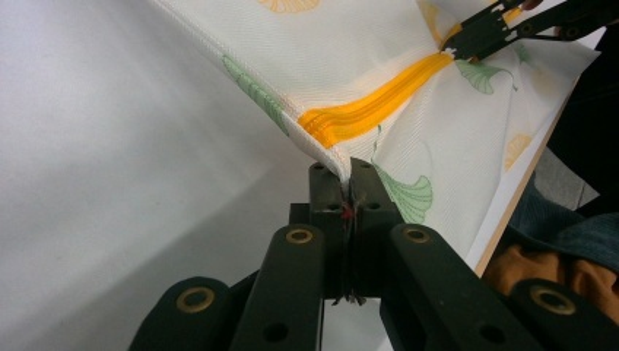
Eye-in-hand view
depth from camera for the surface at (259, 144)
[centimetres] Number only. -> 13.6
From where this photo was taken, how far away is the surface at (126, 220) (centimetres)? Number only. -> 10.9
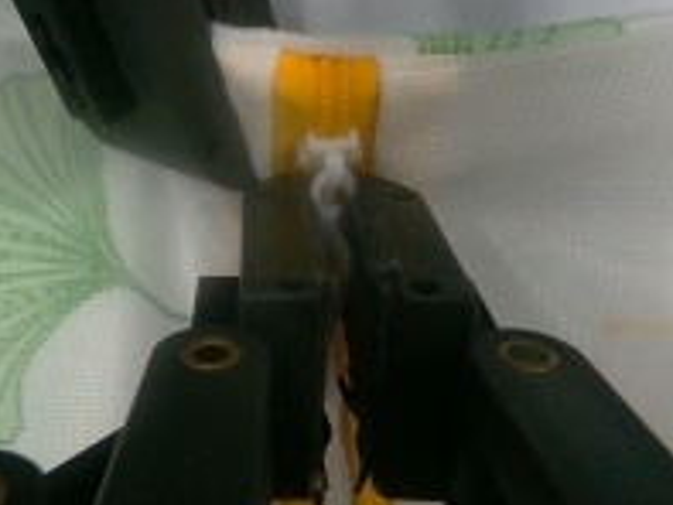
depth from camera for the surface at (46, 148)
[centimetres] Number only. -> 11.5
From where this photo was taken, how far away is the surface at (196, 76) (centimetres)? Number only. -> 9.1
